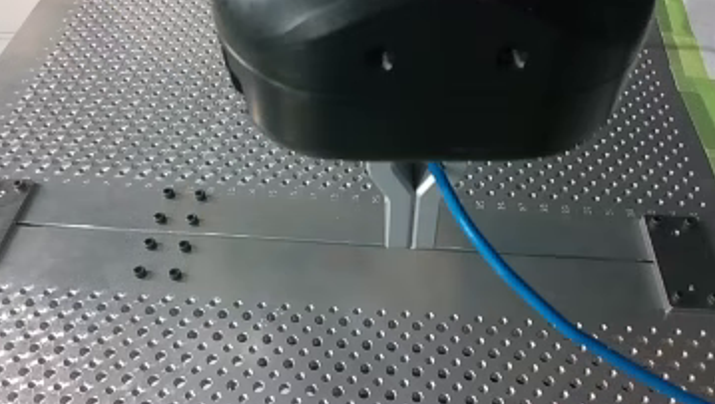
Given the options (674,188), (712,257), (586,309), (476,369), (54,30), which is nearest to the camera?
(476,369)

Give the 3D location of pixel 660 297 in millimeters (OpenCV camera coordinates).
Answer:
(256, 81, 510)

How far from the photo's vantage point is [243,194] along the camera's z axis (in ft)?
1.912

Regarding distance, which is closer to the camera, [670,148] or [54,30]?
[670,148]

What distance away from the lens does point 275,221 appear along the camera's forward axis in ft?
1.837

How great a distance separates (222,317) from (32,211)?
218 mm

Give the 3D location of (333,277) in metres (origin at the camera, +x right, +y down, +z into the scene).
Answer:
(-0.021, 0.065, 0.521)

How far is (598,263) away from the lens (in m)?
0.532

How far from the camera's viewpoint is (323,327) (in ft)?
1.605

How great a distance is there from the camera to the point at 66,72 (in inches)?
27.56

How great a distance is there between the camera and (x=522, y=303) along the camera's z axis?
50.6cm

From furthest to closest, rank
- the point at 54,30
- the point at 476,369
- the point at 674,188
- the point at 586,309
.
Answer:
the point at 54,30
the point at 674,188
the point at 586,309
the point at 476,369

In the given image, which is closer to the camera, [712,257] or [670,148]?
[712,257]

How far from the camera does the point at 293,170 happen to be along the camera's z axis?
0.603m

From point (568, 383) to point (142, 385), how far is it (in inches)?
12.74

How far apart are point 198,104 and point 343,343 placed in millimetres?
329

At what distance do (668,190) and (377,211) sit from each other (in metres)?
0.285

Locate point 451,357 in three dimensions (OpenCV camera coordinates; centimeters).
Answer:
(7.4, 12.2, 47.3)

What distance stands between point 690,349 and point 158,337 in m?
0.423

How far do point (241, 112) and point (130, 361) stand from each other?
0.972 ft

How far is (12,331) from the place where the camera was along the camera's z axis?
486 millimetres

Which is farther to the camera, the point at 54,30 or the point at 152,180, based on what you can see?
the point at 54,30

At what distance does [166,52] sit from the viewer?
2.381 ft
